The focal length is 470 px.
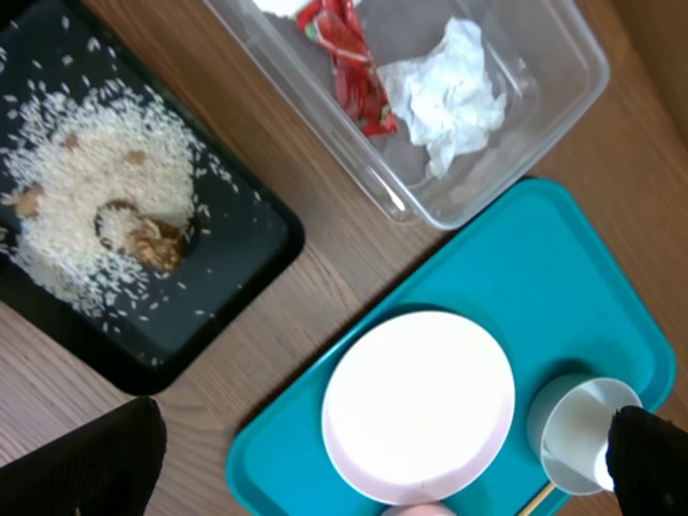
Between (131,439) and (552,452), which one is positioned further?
(552,452)

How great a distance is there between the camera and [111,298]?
0.388m

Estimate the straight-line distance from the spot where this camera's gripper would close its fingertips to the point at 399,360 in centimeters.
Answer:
34.5

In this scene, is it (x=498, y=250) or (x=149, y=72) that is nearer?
(x=149, y=72)

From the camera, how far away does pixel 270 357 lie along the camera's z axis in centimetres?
41.7

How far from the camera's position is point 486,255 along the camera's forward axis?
1.441ft

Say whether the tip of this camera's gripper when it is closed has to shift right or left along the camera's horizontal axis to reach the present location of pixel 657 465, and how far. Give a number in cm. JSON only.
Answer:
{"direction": "right", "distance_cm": 4.5}

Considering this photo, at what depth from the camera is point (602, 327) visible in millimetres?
472

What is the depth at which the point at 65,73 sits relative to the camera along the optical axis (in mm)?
363

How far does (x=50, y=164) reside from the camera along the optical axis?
14.41 inches

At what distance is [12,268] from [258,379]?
204mm

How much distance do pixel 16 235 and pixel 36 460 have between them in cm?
36.3

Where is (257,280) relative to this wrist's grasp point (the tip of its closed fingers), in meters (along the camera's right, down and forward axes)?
(-0.081, -0.015, 0.310)

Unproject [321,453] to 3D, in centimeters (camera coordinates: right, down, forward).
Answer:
(-2.0, 18.1, 43.4)

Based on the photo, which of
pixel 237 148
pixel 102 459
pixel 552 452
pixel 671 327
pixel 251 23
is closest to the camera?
pixel 102 459

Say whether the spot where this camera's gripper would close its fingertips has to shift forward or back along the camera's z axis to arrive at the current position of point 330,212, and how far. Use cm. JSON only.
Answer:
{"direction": "forward", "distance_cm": 31.6}

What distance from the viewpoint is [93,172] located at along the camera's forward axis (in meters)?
0.368

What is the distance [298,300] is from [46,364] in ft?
0.660

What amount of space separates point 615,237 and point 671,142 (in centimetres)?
11.9

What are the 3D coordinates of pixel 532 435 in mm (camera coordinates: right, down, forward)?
(190, 178, 449)

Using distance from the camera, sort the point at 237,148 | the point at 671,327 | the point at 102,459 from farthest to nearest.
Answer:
the point at 671,327 → the point at 237,148 → the point at 102,459

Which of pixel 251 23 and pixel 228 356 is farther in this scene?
pixel 228 356

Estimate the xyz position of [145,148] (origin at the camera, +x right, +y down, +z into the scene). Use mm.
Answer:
(-152, -85, 376)

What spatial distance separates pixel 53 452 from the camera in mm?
72

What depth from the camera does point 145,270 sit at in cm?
38.9

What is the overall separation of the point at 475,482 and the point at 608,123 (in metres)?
0.393
